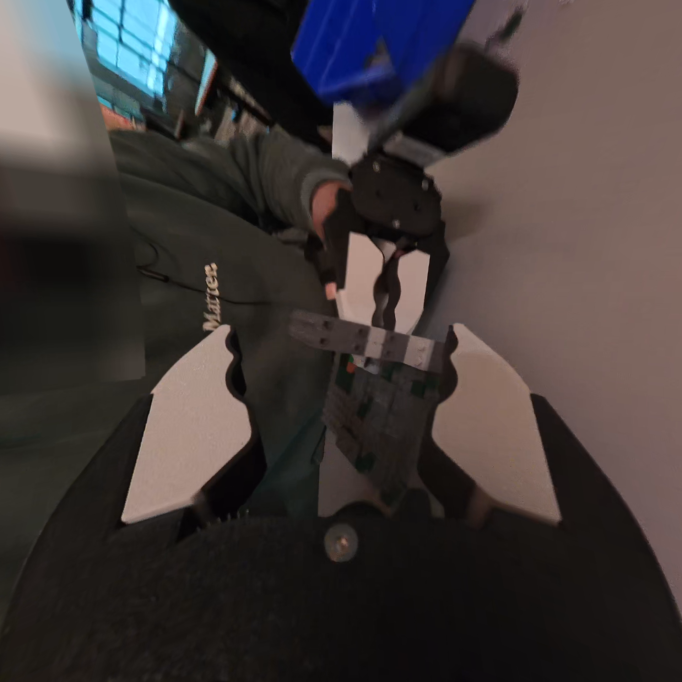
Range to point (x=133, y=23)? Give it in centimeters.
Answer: approx. 400.8 centimeters
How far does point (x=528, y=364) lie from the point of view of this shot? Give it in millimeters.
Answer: approx. 198 millimeters
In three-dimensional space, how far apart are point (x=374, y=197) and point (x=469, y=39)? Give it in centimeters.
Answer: approx. 25.5 centimeters
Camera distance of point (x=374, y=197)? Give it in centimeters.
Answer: approx. 20.3 centimeters
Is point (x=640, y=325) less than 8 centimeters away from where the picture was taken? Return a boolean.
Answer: false
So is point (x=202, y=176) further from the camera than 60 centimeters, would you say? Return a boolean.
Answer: false
